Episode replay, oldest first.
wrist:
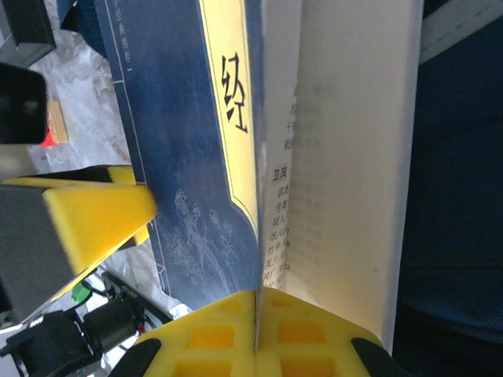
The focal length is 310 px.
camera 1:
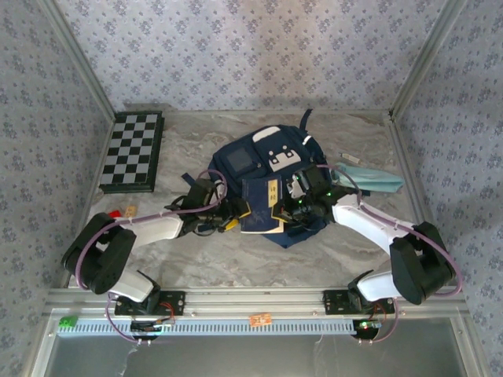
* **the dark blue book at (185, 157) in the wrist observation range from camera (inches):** 5
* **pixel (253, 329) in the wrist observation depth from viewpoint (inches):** 3
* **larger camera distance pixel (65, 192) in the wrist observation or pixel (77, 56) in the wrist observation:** pixel (77, 56) in the wrist observation
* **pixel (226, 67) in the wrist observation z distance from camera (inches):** 3
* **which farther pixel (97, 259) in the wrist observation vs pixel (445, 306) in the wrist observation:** pixel (445, 306) in the wrist observation
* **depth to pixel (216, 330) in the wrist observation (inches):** 3
